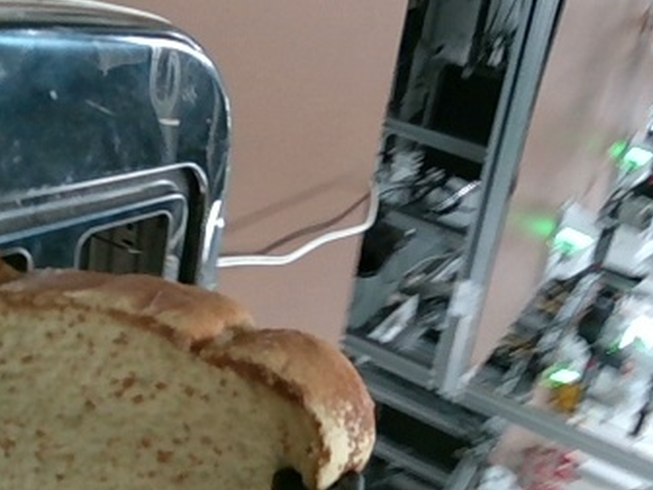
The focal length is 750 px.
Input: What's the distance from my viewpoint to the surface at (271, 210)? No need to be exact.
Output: Roughly 0.6 meters
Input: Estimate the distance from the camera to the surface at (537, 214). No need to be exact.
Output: Roughly 1.7 meters
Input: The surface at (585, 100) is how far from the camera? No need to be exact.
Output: Roughly 1.7 meters
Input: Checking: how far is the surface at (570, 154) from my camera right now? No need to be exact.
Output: Roughly 1.8 meters
